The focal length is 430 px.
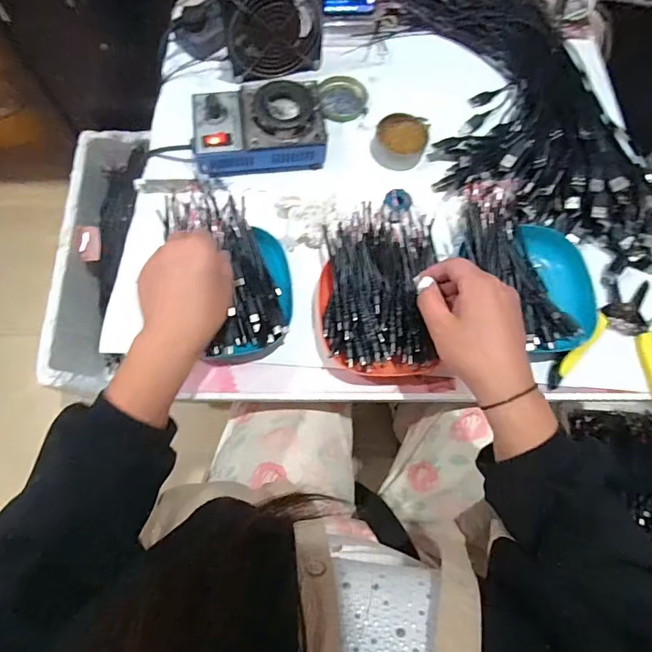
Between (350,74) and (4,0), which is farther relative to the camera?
(4,0)

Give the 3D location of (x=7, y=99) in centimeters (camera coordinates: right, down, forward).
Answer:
(-75.6, -53.9, 97.2)

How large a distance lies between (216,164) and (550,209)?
37.0 cm

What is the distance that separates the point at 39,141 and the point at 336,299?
1077 mm

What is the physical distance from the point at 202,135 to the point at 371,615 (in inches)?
18.70

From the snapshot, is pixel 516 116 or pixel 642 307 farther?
pixel 516 116

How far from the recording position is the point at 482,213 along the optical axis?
1.512ft

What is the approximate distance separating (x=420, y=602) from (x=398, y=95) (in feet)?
1.810

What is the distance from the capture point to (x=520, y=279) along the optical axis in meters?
0.454

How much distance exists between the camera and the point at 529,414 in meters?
0.317

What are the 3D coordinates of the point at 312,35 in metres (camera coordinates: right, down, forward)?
(-0.018, -0.362, 0.528)

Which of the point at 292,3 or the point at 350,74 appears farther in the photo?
the point at 350,74

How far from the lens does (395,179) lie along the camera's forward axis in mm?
520

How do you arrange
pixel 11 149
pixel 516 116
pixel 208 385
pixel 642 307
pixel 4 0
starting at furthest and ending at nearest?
pixel 11 149
pixel 4 0
pixel 516 116
pixel 642 307
pixel 208 385

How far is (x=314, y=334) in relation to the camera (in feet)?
1.477

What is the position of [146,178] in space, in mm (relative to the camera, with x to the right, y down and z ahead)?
(-217, -178, 505)

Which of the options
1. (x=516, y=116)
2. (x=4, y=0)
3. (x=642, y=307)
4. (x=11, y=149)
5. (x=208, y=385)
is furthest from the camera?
(x=11, y=149)

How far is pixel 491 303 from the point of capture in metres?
0.333

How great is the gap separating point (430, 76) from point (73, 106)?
694mm

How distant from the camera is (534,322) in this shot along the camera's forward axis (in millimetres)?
445

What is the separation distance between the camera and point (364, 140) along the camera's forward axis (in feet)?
1.764

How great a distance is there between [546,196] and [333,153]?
247 mm

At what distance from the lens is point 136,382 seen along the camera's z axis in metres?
0.322
